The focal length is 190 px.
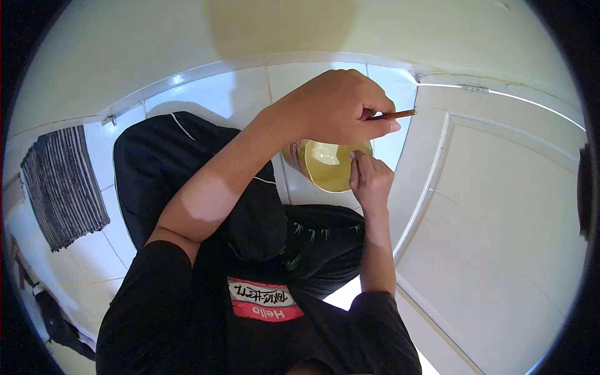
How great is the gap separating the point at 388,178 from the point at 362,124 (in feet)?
0.58

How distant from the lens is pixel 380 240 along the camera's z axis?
371 mm

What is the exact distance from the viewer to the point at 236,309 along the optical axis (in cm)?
22.0

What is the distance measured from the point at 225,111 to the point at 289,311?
42.1 cm

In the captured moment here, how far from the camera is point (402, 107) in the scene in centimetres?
55.5

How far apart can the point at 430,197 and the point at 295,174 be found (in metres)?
0.42

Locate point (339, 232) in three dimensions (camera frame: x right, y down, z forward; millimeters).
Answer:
(102, 101, 461)

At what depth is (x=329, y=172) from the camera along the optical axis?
0.47 metres

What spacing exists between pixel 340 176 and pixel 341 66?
307mm

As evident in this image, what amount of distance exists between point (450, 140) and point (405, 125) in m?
0.19

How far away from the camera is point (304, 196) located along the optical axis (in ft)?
1.65

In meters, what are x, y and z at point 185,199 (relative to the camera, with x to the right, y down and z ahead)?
(-0.145, 0.010, 0.218)

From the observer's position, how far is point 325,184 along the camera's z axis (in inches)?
18.78

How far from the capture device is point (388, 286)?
0.38 m

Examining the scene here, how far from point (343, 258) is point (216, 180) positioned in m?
0.38

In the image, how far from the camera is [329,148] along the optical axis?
461mm

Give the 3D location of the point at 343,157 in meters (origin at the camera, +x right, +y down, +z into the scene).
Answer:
(0.116, -0.088, 0.474)

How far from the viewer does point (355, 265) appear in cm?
47.7
